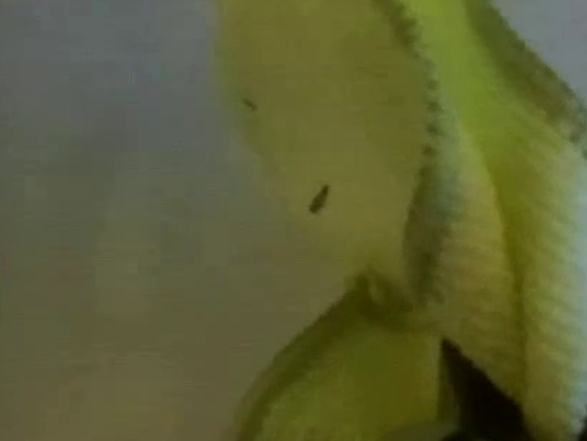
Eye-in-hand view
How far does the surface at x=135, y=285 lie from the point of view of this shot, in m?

0.39

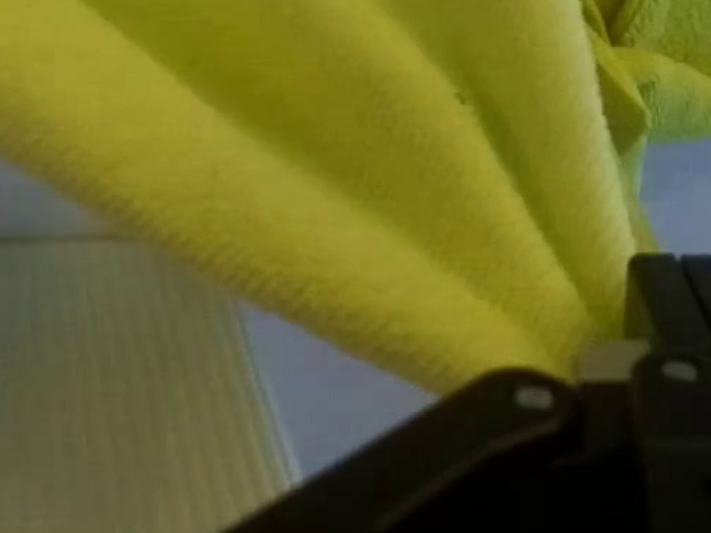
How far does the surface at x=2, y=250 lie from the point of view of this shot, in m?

0.41

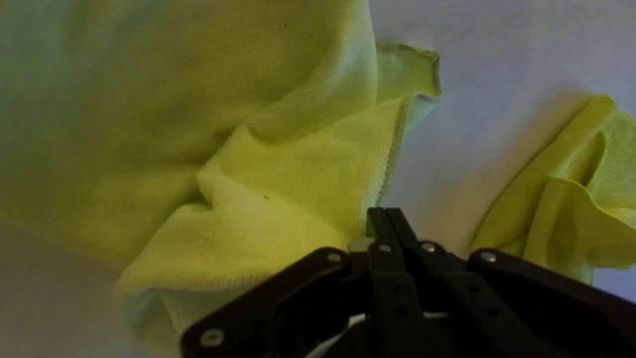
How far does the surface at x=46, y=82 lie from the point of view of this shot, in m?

0.19

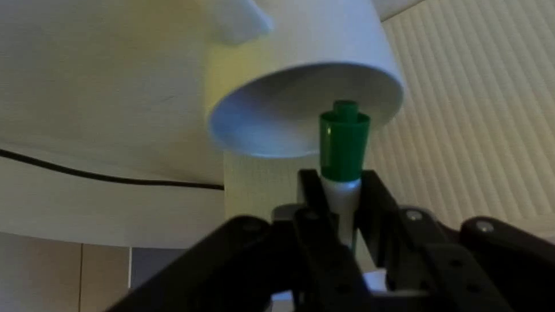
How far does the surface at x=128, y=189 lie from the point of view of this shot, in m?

0.54

